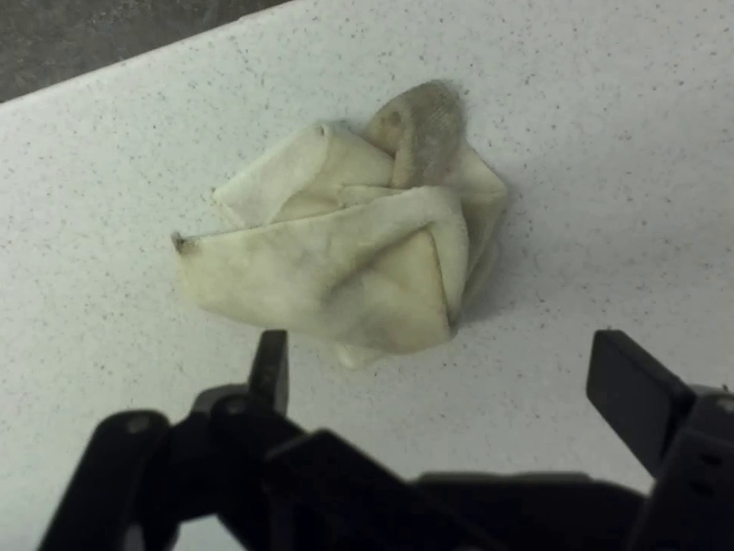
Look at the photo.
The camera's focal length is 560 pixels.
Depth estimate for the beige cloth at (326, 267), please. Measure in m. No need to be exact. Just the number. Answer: 0.33
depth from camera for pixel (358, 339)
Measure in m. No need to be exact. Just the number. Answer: 0.35
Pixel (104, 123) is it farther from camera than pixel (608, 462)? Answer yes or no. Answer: No
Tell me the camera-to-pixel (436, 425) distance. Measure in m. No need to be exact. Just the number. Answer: 0.38
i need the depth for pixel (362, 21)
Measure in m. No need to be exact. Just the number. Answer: 0.29
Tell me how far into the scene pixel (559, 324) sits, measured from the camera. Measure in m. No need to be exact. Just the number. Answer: 0.36
